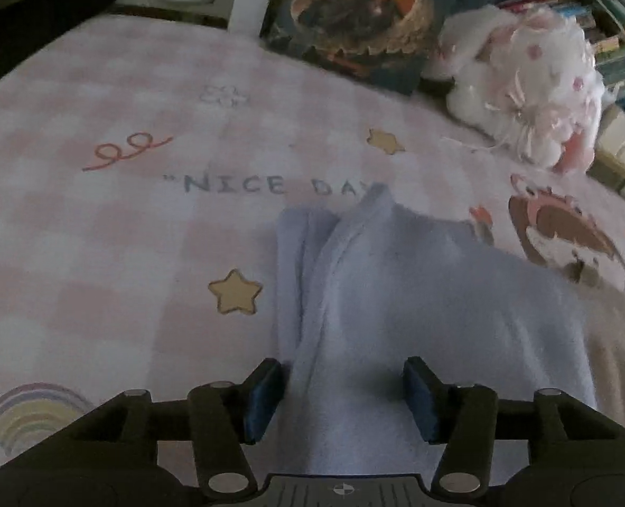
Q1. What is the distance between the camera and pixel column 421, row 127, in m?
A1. about 0.361 m

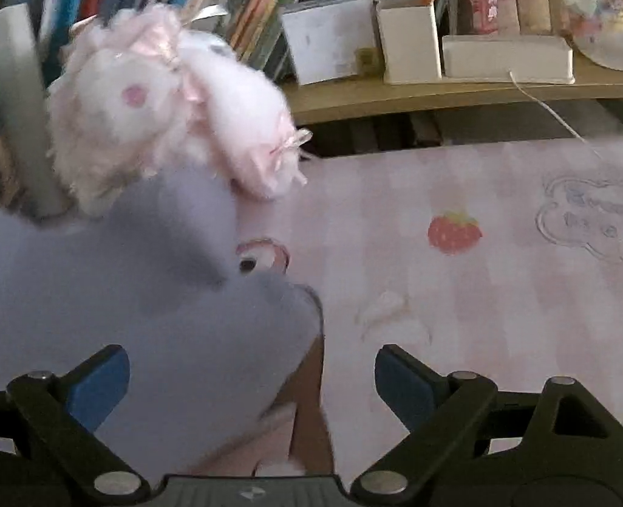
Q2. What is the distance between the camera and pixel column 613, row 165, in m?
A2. about 0.312 m

